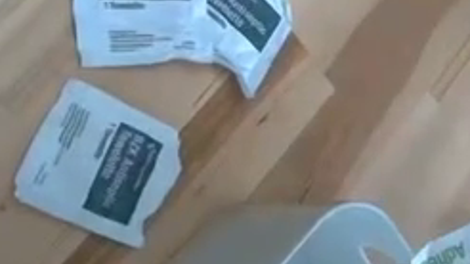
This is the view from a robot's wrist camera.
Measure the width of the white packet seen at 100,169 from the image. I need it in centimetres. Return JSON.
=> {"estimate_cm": 5.3}
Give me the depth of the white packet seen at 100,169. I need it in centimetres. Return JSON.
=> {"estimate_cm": 23.8}
